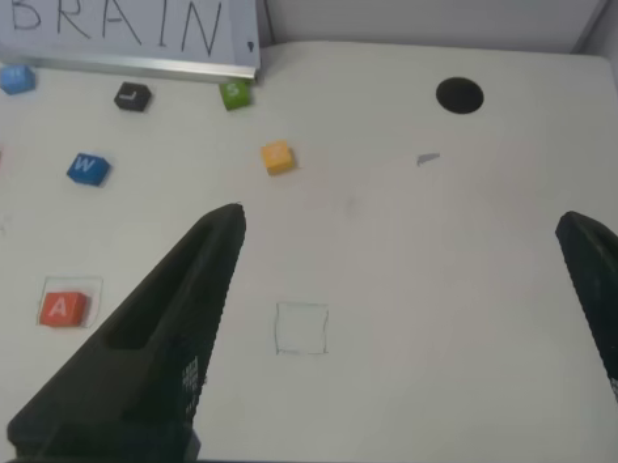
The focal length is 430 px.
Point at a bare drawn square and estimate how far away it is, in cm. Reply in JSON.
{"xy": [301, 328], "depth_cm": 40.4}
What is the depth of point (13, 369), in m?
0.382
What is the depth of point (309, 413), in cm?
37.4
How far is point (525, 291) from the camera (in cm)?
42.4
